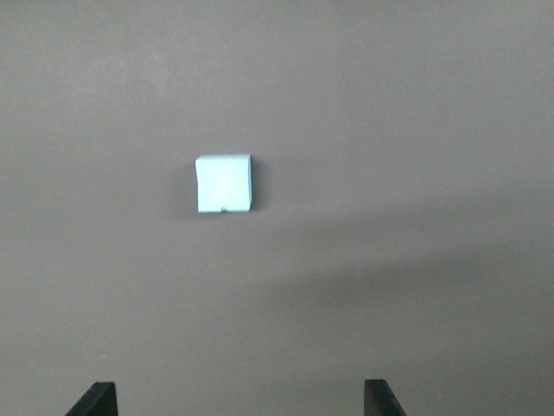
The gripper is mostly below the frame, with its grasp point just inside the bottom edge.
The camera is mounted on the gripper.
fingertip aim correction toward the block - 4.2 cm to the left and 11.7 cm up
